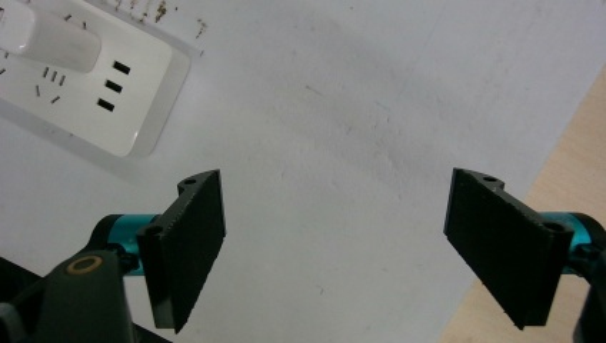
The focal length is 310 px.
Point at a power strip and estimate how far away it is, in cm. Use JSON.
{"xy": [107, 103], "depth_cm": 21.1}
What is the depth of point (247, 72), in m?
0.23
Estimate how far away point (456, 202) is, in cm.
10.0
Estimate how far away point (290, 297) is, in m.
0.24
